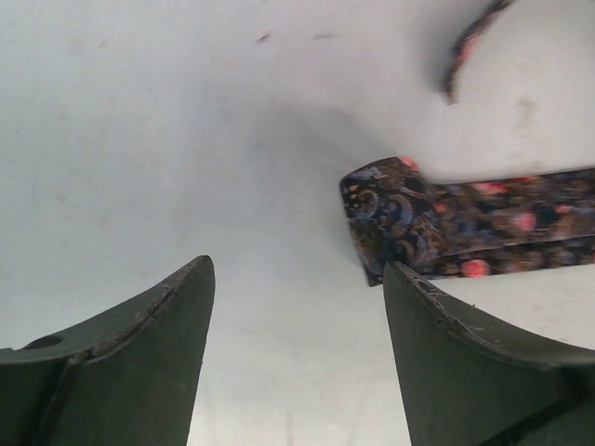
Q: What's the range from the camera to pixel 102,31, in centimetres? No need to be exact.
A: It's roughly 18 centimetres from the lens.
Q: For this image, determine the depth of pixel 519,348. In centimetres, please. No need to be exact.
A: About 7 centimetres.
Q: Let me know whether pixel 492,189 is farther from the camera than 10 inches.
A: No.
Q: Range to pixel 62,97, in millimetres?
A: I'd estimate 177 millimetres.
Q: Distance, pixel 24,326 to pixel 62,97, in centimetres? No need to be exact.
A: Around 10 centimetres.
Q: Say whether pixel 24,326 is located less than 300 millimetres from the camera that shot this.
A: Yes.
